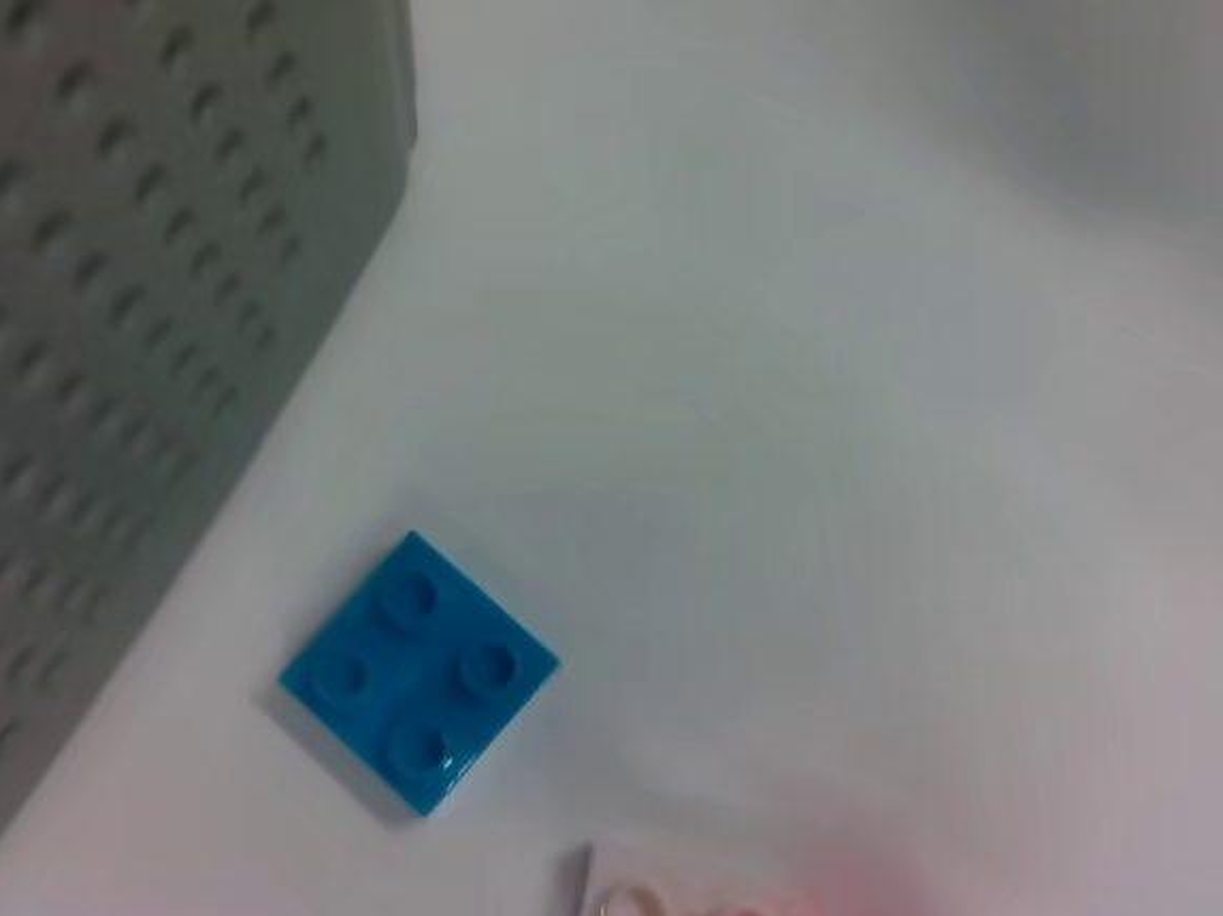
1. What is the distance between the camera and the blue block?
The distance from the camera to the blue block is 197 millimetres.
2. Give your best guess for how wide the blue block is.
The true width of the blue block is 30 millimetres.
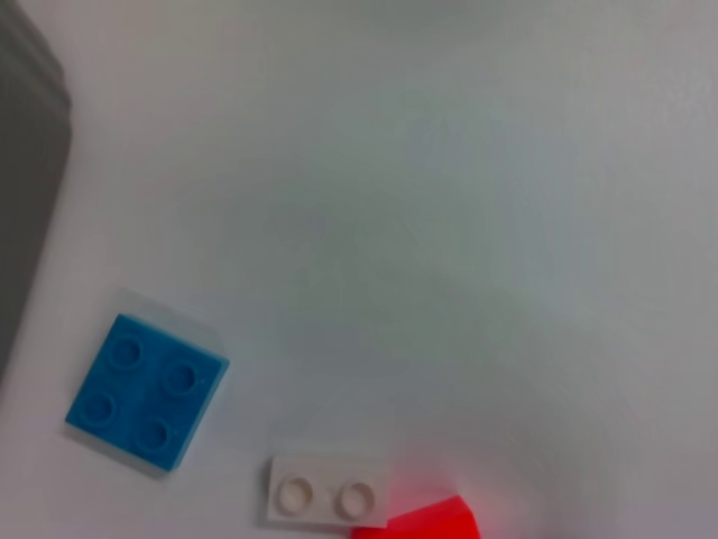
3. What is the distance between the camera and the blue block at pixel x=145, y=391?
The distance from the camera to the blue block at pixel x=145, y=391 is 179 millimetres.
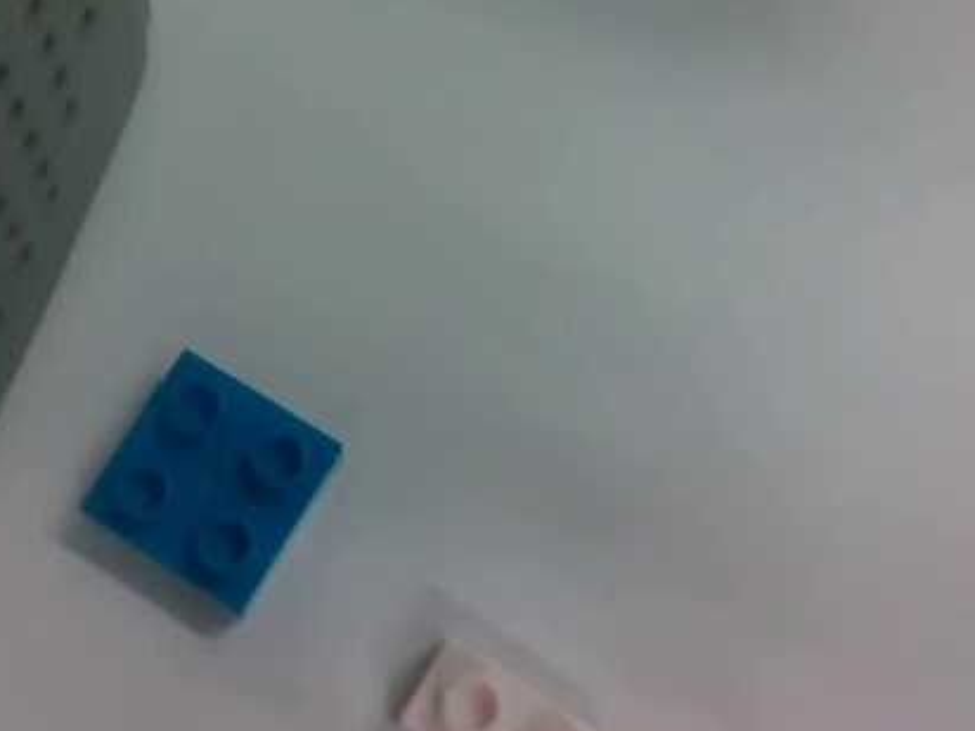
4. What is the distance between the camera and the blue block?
The distance from the camera to the blue block is 230 millimetres.
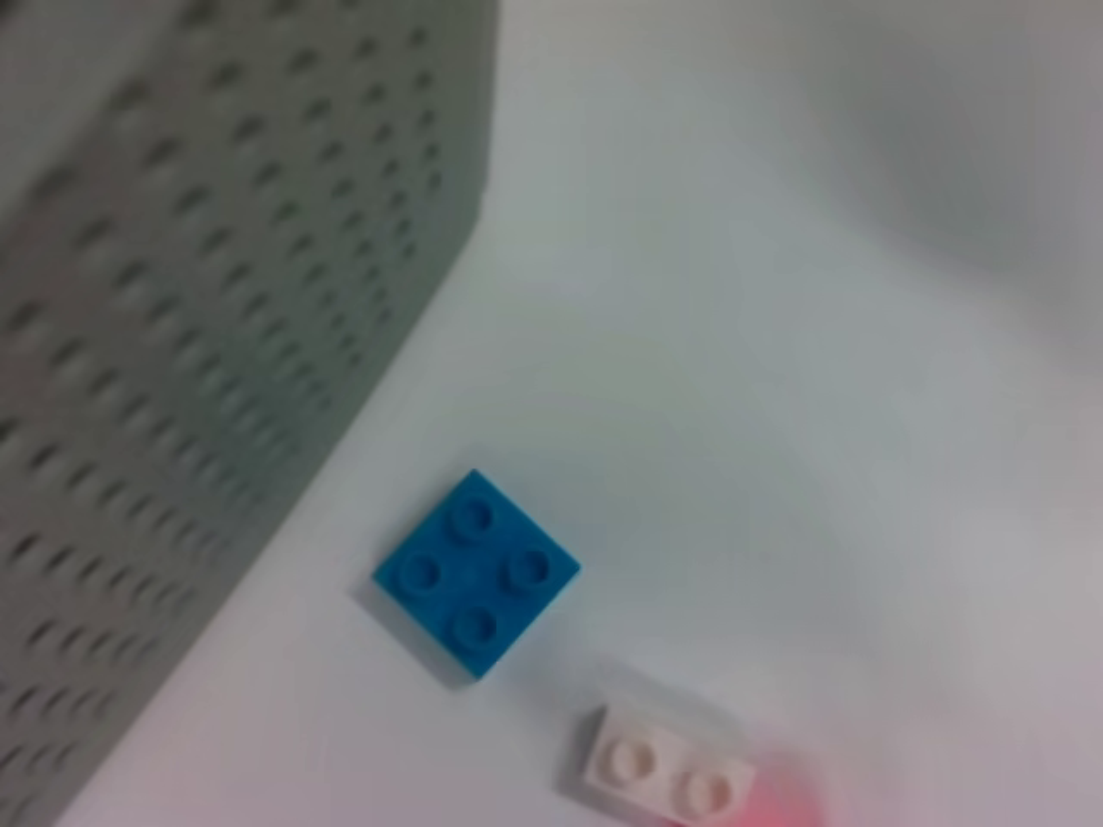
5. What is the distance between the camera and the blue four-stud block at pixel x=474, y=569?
The distance from the camera to the blue four-stud block at pixel x=474, y=569 is 216 millimetres.
